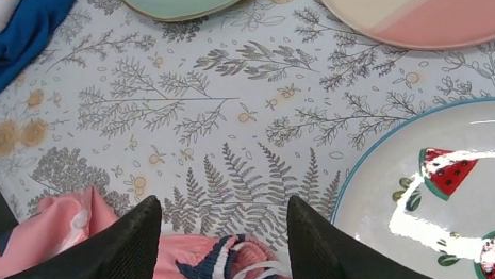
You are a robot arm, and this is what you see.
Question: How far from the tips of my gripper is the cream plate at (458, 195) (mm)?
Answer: 193 mm in a straight line.

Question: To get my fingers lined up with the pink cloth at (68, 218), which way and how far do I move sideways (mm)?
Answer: That's 121 mm left.

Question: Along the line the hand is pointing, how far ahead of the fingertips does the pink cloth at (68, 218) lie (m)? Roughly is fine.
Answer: Close to 0.09 m.

